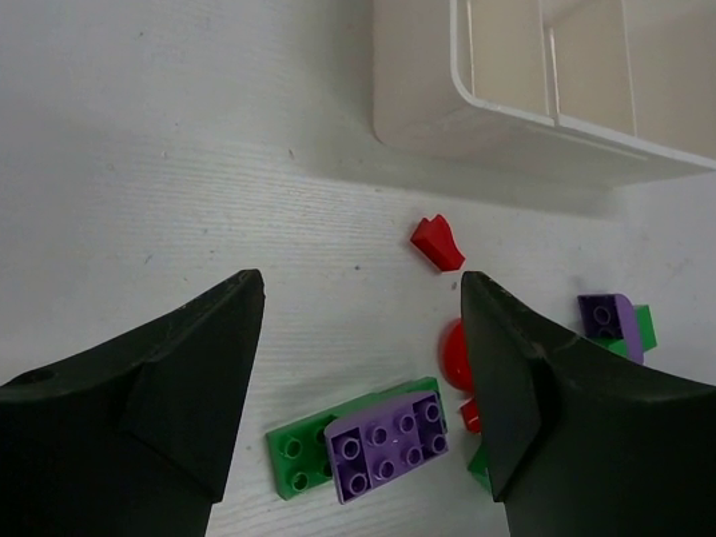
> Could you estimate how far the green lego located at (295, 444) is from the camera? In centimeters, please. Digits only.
25.2
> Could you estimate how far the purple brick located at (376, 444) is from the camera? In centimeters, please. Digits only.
24.0
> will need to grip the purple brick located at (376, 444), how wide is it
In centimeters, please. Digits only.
3.4
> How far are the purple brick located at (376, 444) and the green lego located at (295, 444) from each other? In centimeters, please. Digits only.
4.1
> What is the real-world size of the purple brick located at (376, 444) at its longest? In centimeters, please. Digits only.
6.1
